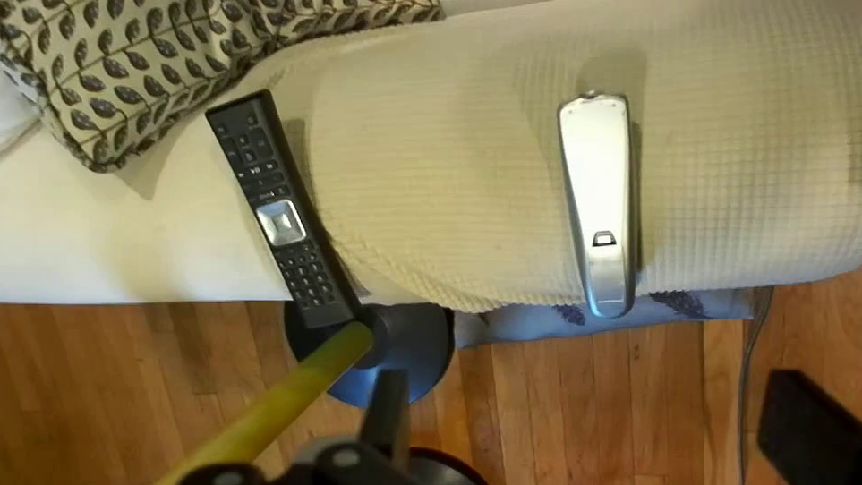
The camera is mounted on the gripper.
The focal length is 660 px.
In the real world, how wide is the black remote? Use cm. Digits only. 4.5
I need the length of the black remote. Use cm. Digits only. 18.6
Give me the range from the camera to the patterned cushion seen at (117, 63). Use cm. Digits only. 50.0
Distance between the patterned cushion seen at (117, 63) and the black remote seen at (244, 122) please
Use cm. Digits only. 11.9
